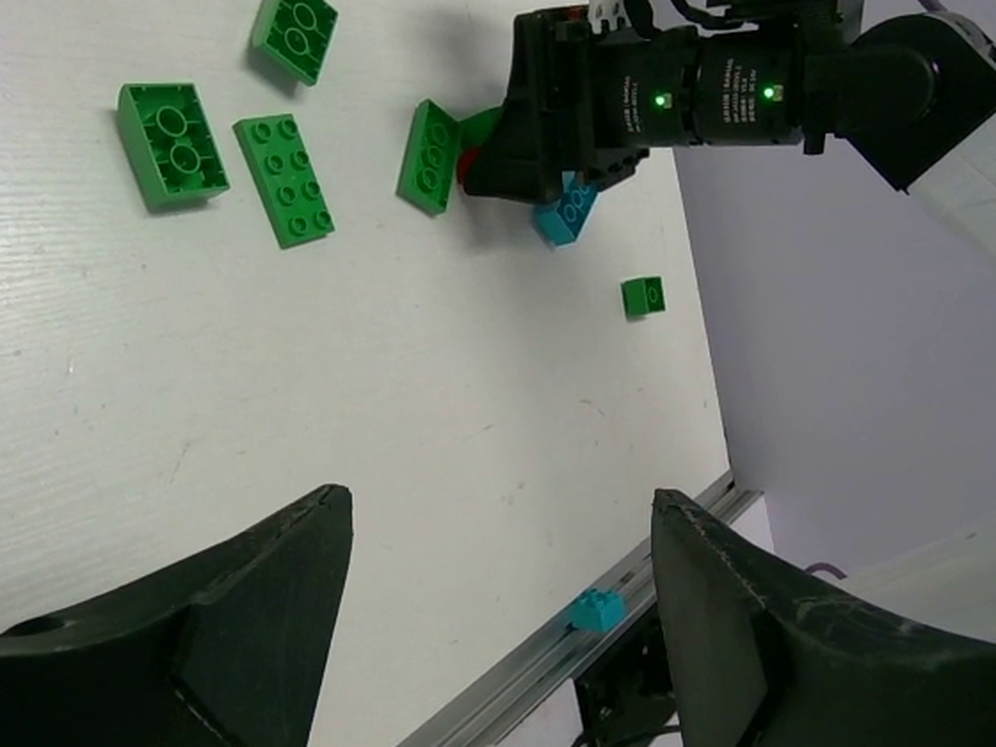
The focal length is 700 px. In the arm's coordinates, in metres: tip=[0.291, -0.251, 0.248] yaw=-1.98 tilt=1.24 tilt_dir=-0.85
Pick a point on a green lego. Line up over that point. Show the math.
Green lego: at (271, 141)
Where the gripper would land: (93, 510)
Gap right in the picture: about 0.060 m
Gap up in the picture: about 0.189 m
Picture right, in the arm's axes = (cos(yaw), sin(yaw)) = (cos(-1.98), sin(-1.98)) = (-0.398, -0.917)
Picture up, in the arm's axes = (-sin(yaw), cos(yaw)) = (0.917, -0.398)
Move = gap right * picture right + gap up * picture up = 0.060 * (-0.398, -0.917) + 0.189 * (0.917, -0.398) = (0.149, -0.130) m
Target = tip + move = (0.291, -0.251) + (0.149, -0.130) = (0.440, -0.381) m
Distance to move = sqrt(0.149^2 + (-0.130)^2) = 0.198 m
Lined up already (within 0.02 m)? 0.198 >= 0.02, so no
